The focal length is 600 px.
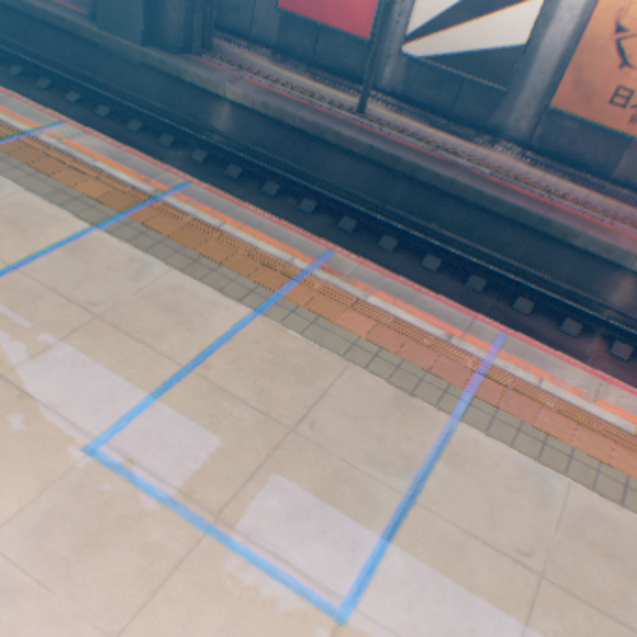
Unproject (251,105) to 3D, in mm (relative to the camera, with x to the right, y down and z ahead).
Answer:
(-1696, -5022, 15182)

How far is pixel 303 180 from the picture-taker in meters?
15.0

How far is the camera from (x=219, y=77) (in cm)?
1554

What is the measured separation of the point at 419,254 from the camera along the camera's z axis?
43.6ft

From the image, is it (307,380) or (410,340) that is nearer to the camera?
(307,380)

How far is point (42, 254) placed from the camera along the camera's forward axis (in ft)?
27.5

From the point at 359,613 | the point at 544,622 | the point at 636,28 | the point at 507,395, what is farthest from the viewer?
the point at 636,28

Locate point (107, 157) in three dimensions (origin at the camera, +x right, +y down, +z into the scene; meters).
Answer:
(-3.88, -2.85, 11.11)

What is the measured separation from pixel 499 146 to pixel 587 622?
1218 cm

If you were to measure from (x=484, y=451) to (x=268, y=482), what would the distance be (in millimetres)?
2773

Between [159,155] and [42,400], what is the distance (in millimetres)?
9273

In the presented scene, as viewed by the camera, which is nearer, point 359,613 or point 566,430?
point 359,613

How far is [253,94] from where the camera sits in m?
15.1

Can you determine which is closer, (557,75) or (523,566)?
(523,566)

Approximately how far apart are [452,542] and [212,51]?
14.7 meters

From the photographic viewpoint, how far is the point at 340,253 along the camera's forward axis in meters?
10.2

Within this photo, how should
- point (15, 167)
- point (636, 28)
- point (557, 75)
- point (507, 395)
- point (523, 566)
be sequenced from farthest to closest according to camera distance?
point (557, 75), point (636, 28), point (15, 167), point (507, 395), point (523, 566)

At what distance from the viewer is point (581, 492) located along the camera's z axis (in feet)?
23.2

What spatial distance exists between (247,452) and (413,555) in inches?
80.7

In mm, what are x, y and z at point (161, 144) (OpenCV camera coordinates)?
(-3822, -4060, 14776)

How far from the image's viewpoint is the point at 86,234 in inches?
355

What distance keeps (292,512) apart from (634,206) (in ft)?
39.7

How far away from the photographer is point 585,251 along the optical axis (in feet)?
42.6
